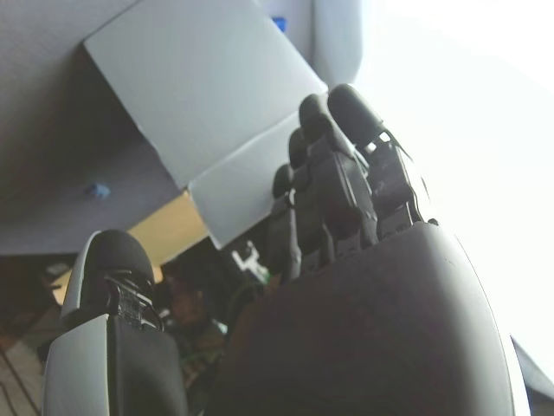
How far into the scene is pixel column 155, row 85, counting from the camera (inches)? ~9.1 inches
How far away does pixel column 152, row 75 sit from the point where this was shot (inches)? ~9.2 inches
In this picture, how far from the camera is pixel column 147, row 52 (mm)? ~235 millimetres
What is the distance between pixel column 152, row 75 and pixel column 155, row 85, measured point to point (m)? ~0.009 metres
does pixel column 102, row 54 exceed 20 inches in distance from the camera no
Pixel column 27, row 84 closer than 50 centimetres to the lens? yes
